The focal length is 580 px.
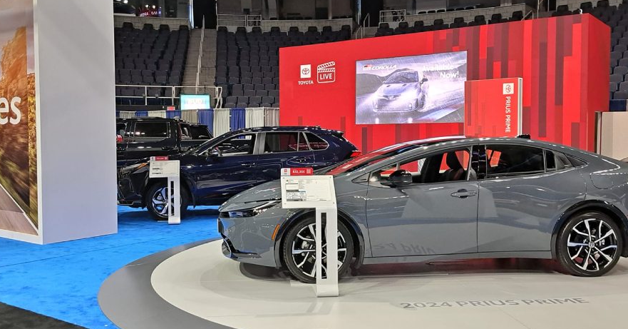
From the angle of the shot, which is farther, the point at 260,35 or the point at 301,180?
the point at 260,35

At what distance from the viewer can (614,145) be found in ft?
39.8

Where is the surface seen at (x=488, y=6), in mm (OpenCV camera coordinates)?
(8920, -8083, 29631)

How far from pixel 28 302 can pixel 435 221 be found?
3.37m

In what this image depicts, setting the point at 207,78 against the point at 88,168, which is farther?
the point at 207,78

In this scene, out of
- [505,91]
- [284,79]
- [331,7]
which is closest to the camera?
[505,91]

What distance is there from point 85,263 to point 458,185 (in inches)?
154

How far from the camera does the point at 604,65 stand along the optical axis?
12.4 meters

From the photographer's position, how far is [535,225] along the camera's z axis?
5.09 m

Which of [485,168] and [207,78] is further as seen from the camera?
[207,78]

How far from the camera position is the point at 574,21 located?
1139 centimetres

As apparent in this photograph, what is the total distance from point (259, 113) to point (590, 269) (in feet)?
51.9

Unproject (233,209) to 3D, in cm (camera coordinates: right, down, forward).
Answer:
(-72, 40, 519)

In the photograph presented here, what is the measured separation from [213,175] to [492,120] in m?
6.11

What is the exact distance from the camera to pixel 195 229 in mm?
8501

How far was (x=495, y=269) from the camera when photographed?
18.3 ft

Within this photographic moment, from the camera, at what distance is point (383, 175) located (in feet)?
17.0

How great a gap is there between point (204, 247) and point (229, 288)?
202 centimetres

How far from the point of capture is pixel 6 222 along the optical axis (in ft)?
25.6

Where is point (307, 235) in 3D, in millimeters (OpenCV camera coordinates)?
(-55, 603, 4989)

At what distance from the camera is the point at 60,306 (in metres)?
4.51

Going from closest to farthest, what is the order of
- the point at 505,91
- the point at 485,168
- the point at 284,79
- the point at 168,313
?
the point at 168,313, the point at 485,168, the point at 505,91, the point at 284,79

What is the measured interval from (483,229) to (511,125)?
7429 millimetres
